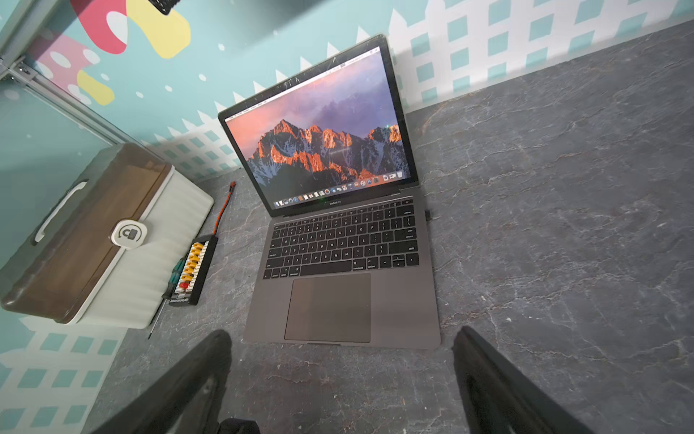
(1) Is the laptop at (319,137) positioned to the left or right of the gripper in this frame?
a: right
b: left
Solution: b
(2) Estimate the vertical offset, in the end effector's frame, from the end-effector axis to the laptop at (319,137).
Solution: up 0.9 centimeters
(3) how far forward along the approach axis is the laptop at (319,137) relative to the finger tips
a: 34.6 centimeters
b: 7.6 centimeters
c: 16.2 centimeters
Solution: a
